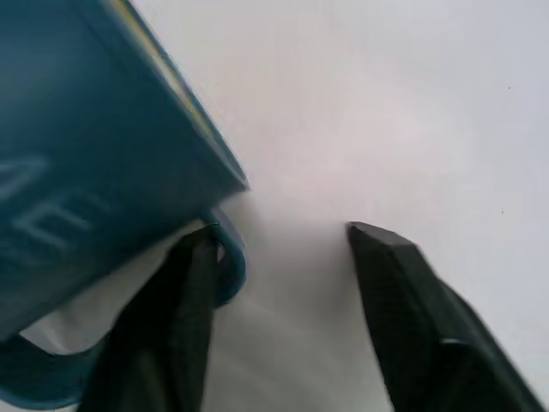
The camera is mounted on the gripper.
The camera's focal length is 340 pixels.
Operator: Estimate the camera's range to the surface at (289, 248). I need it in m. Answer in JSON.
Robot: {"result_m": 0.10}
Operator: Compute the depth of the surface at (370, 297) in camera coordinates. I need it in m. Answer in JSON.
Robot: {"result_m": 0.08}
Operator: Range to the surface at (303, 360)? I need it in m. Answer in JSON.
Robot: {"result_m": 0.10}
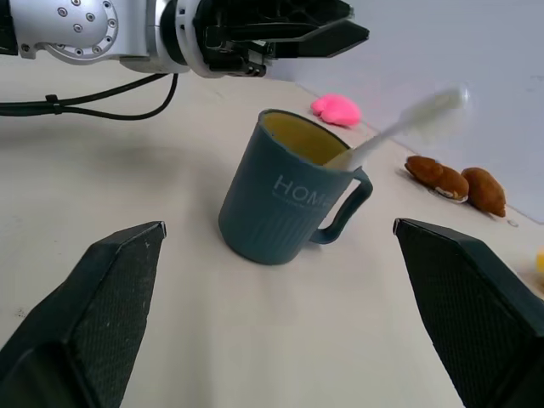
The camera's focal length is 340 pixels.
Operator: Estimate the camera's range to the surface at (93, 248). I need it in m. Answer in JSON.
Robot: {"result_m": 0.07}
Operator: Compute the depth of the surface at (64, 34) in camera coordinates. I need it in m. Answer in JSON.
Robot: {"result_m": 0.22}
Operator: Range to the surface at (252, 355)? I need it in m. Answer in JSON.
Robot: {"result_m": 0.19}
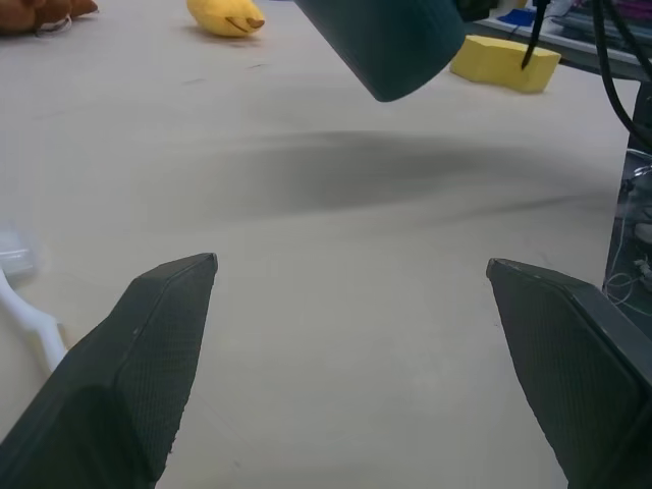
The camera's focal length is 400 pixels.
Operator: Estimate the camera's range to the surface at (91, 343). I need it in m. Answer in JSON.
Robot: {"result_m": 0.06}
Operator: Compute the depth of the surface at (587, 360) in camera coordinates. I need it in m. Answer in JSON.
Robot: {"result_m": 0.06}
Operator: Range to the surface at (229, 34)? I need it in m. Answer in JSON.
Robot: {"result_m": 0.53}
